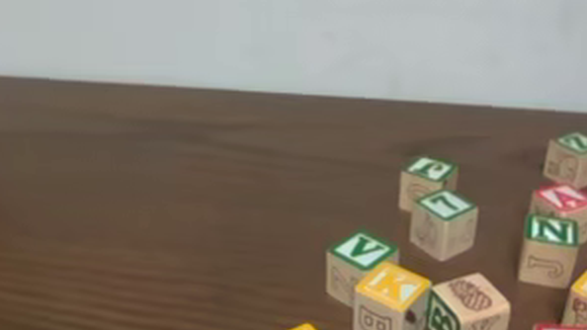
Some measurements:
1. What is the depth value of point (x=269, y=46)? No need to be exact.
0.62 m.
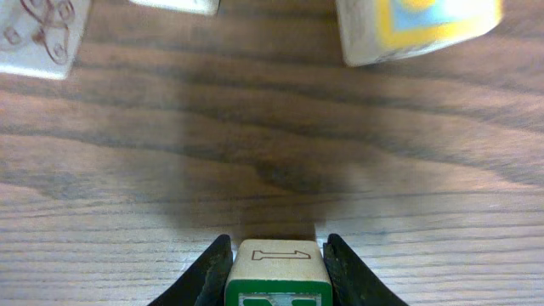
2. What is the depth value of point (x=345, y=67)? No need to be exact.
0.10 m.
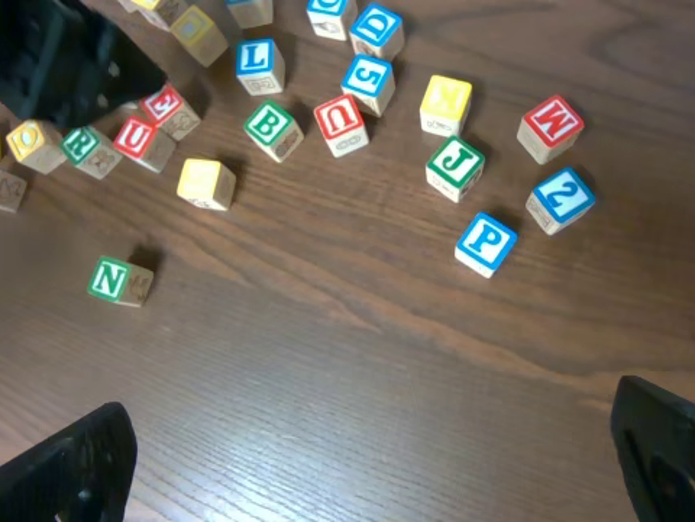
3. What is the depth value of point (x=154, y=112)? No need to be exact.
0.38 m.
